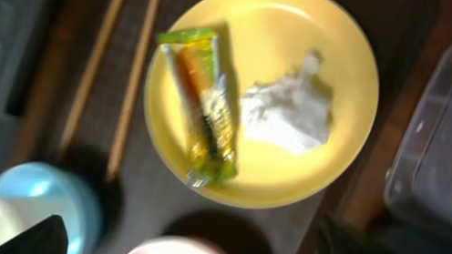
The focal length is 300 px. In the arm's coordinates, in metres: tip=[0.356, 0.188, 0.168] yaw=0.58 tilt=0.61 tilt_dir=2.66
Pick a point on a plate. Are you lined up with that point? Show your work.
Plate: at (277, 21)
Spot straight below the gripper: (248, 191)
Offset right in the picture: about 0.027 m
Offset up in the picture: about 0.147 m
Picture right, in the arm's axes = (cos(yaw), sin(yaw)) = (cos(0.58), sin(0.58)) = (0.836, 0.548)
Picture up, in the arm's axes = (-sin(yaw), cos(yaw)) = (-0.548, 0.836)
Move = offset right * picture right + offset up * picture up = 0.027 * (0.836, 0.548) + 0.147 * (-0.548, 0.836) = (-0.058, 0.138) m
New position = tip + move = (0.356, 0.188) + (-0.058, 0.138) = (0.298, 0.326) m
Distance to move = sqrt((-0.058)^2 + 0.138^2) = 0.150 m
Lined up (within 0.02 m)? 0.150 >= 0.02, so no
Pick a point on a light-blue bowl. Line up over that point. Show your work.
Light-blue bowl: at (33, 179)
Spot straight below the gripper: (248, 191)
Offset right in the picture: about -0.206 m
Offset up in the picture: about 0.006 m
Picture right, in the arm's axes = (cos(yaw), sin(yaw)) = (cos(0.58), sin(0.58)) = (0.836, 0.548)
Picture up, in the arm's axes = (-sin(yaw), cos(yaw)) = (-0.548, 0.836)
Move = offset right * picture right + offset up * picture up = -0.206 * (0.836, 0.548) + 0.006 * (-0.548, 0.836) = (-0.176, -0.108) m
New position = tip + move = (0.356, 0.188) + (-0.176, -0.108) = (0.180, 0.080) m
Distance to move = sqrt((-0.176)^2 + (-0.108)^2) = 0.206 m
Lined up before the move (within 0.02 m)? 0.206 >= 0.02, so no
